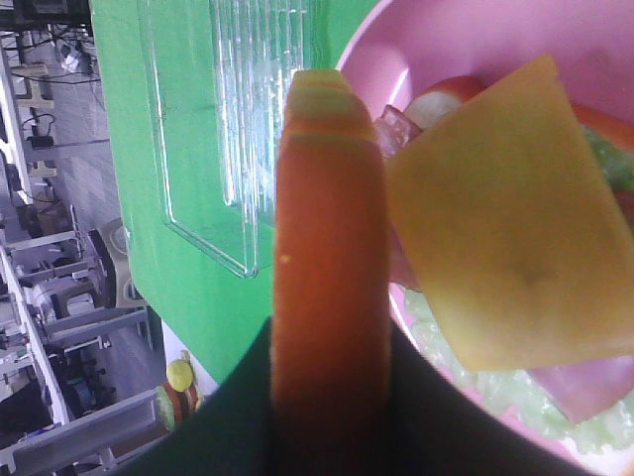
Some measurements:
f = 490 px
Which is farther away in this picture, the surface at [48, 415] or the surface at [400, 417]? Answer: the surface at [48, 415]
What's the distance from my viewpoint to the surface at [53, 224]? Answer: roughly 4.566 m
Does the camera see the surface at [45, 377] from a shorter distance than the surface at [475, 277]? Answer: no
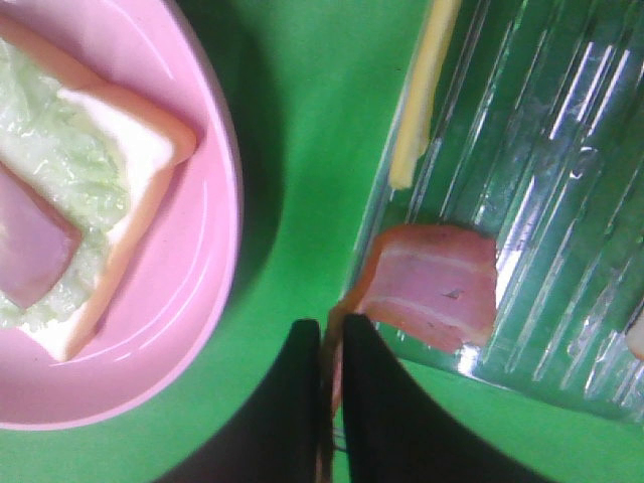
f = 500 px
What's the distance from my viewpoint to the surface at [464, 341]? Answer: roughly 0.195 m
